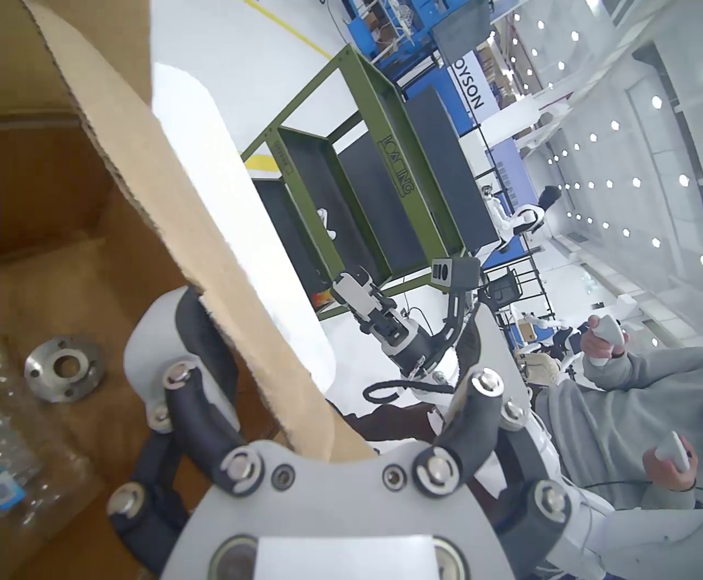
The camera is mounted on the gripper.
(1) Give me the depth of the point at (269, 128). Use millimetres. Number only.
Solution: 826
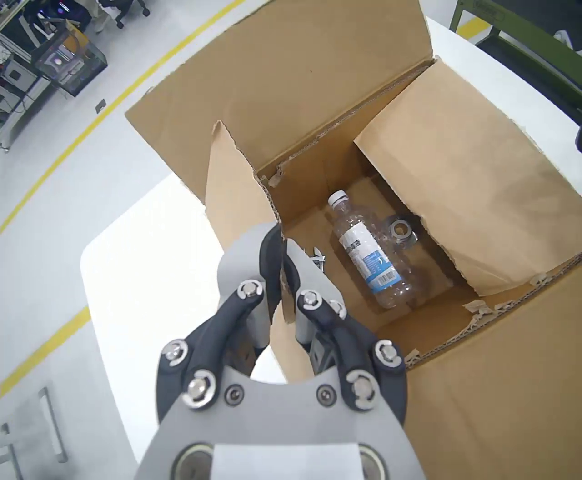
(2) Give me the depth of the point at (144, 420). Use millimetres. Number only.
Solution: 397
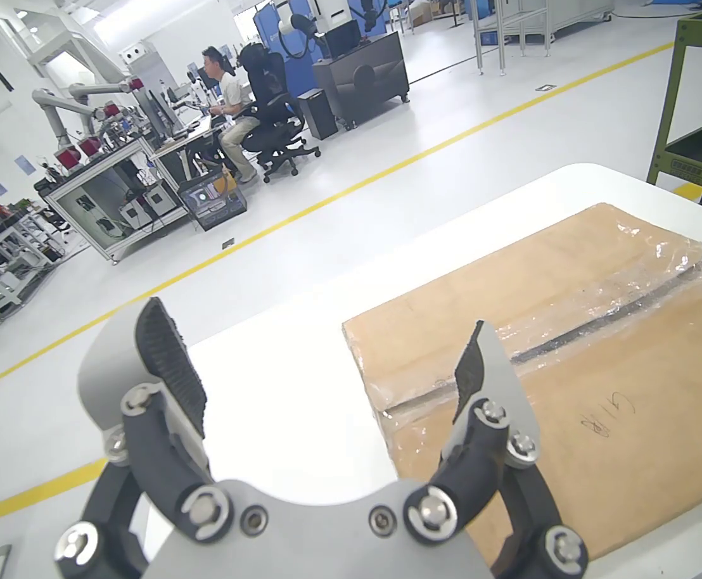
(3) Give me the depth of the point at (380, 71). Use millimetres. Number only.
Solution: 3119
